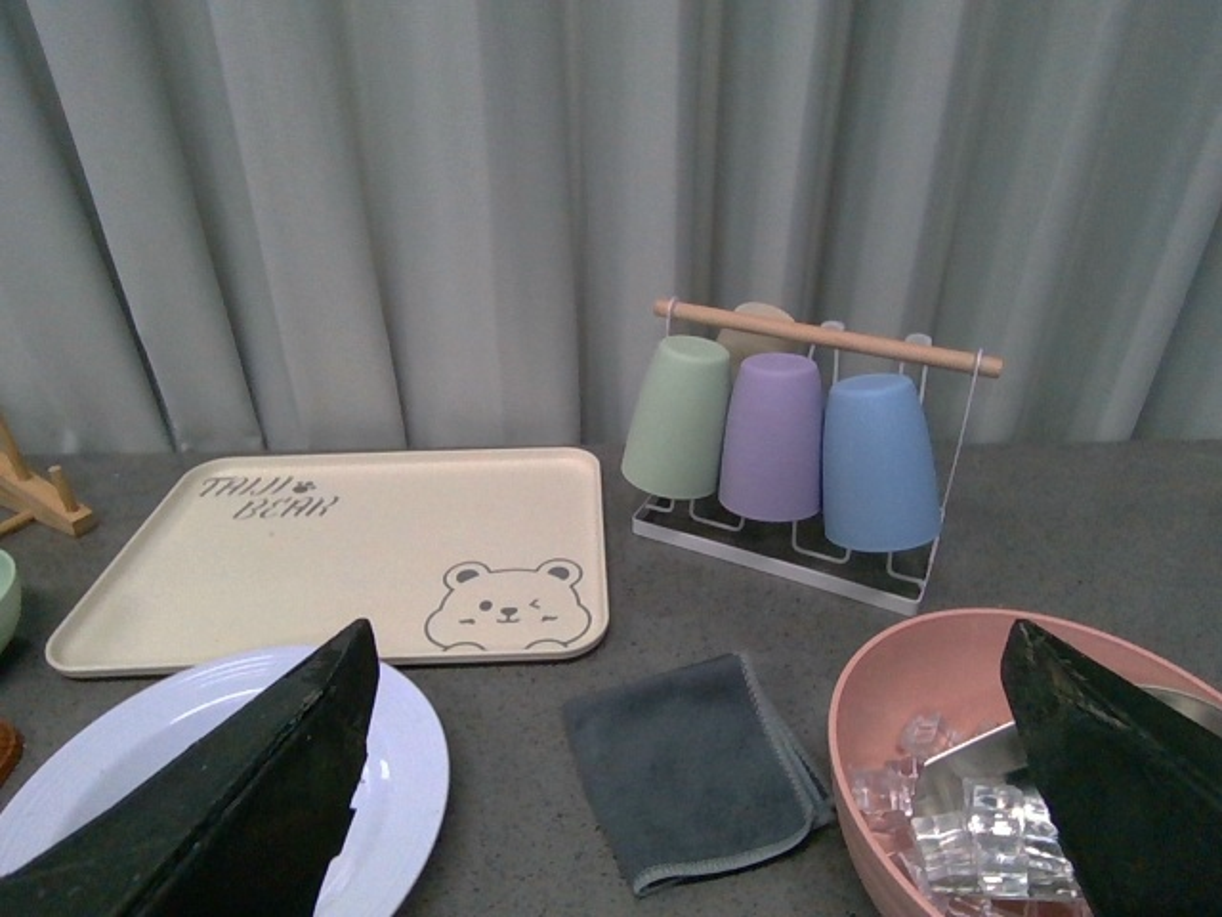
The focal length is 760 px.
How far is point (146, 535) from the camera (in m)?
0.621
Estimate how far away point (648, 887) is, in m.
0.370
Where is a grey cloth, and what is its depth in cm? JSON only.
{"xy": [692, 767], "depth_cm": 42.5}
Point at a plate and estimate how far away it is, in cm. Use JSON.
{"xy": [411, 784], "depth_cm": 39.3}
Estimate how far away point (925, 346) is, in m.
0.536
